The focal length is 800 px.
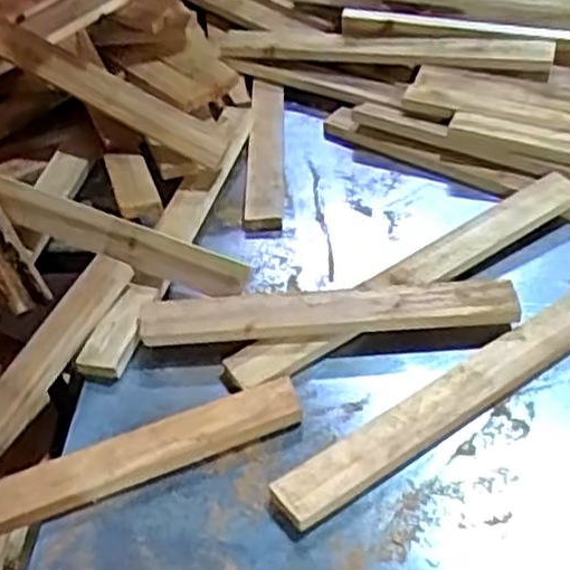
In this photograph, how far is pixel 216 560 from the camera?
70.9 cm

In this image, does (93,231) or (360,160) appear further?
(360,160)

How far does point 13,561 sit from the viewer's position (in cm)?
82.9

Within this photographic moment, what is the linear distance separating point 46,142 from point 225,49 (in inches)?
13.45

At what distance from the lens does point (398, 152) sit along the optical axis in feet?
3.67

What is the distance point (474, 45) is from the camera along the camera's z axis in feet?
3.68

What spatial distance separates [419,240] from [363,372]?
24.2 centimetres

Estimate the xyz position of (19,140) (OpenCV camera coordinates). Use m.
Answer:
(-0.371, -0.202, 1.108)

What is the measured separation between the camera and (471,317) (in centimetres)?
86.3

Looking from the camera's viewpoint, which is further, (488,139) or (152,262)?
(488,139)

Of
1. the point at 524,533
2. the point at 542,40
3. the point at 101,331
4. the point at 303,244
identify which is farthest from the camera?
the point at 542,40

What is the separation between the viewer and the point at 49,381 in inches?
35.48

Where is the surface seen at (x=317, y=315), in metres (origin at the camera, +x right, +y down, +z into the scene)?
(0.035, 0.033, 0.854)

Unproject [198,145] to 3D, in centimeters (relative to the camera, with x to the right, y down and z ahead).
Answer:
(-11.3, -18.1, 103.5)

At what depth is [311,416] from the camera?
82.1 cm

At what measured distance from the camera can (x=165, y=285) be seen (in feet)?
3.00

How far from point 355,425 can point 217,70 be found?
0.61 meters

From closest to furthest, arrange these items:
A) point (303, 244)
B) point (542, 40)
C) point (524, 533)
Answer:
point (524, 533) < point (303, 244) < point (542, 40)

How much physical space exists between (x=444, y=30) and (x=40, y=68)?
560 millimetres

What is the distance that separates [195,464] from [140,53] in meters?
0.67

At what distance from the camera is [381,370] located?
2.803ft

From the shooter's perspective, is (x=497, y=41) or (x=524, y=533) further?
(x=497, y=41)

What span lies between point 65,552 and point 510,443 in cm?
43.5
